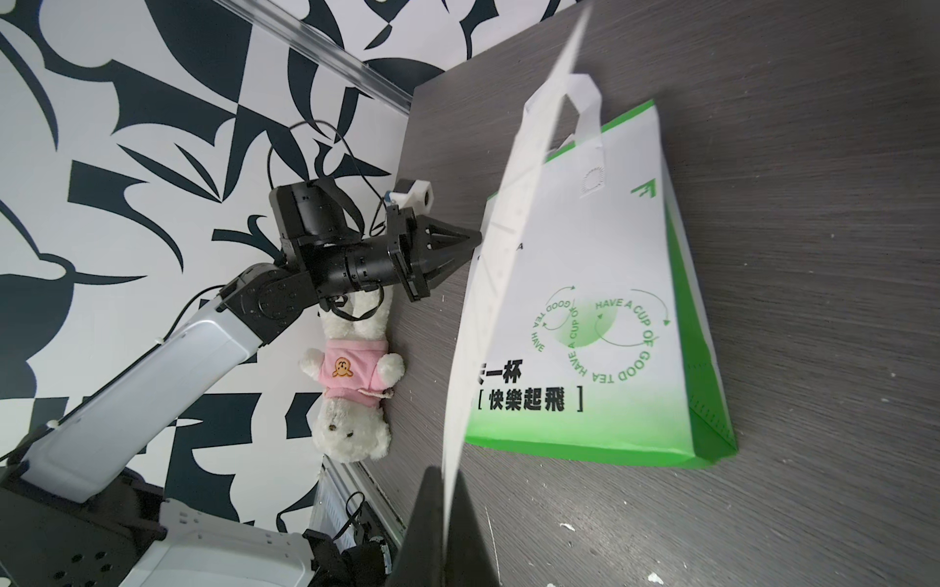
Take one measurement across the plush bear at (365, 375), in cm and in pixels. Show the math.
Actual size ~ 15.3 cm
Endpoints: (321, 383), (404, 369)
Size in pixels = sqrt((404 - 321)**2 + (383 - 369)**2) = 84 px
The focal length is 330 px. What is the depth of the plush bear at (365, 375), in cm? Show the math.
Distance = focal length * actual size / size in pixels = 330 * 15.3 / 84 = 60.1 cm
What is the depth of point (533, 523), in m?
0.346
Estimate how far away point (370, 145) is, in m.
0.708
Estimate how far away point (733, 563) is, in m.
0.226
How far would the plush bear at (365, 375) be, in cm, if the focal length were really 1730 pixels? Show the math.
Distance = focal length * actual size / size in pixels = 1730 * 15.3 / 84 = 315.1 cm
